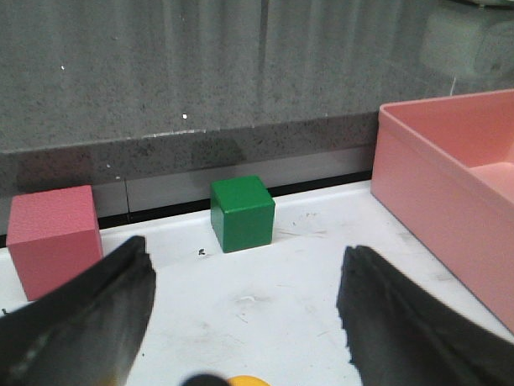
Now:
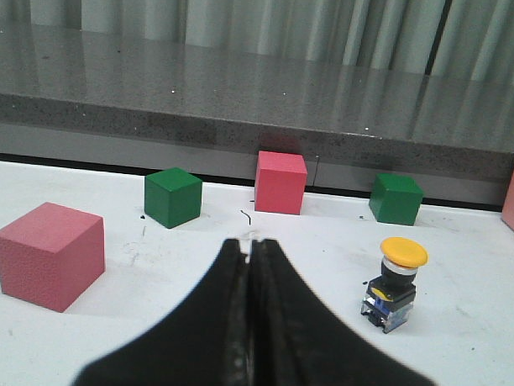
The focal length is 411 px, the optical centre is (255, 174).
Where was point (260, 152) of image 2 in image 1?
[15, 200]
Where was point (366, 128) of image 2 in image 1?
[184, 115]
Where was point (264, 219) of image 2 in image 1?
hidden
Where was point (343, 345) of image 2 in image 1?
on the gripper
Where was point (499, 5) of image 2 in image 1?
out of view
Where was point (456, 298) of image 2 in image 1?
[339, 376]
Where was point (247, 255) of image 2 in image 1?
out of view
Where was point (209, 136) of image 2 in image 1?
out of view
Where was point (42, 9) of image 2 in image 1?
out of view
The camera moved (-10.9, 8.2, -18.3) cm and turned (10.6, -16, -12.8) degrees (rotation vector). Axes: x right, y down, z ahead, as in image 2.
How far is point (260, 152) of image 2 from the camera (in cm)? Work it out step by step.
Same point in image 1: (15, 200)
Lens distortion: small
Corrected for the turn = (15, 200) rotated by (-10.6, 16, 12.8) degrees = (139, 233)
Shift in x = 139 − 260 = -121 px
Pixels from centre = 139 − 255 = -116 px
Depth = (focal length × move right − pixels from centre × move ahead) / shift = (411 × (-10.9) − (-116) × (-18.3)) / (-121) = (-4479.9 − 2122.8) / (-121) = -6602.7 / (-121) = 54.6 cm
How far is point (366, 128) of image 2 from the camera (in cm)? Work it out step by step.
Same point in image 1: (184, 115)
Lens distortion: small
Corrected for the turn = (184, 115) rotated by (-10.6, 16, 12.8) degrees = (305, 190)
Shift in y = 190 − 128 = 62 px
Pixels from centre = 190 − 174 = 16 px
Depth = (focal length × move down − pixels from centre × move ahead) / shift = (411 × 8.2 − 16 × (-18.3)) / 62 = (3370.2 − (-292.8)) / 62 = 3663 / 62 = 59.1 cm
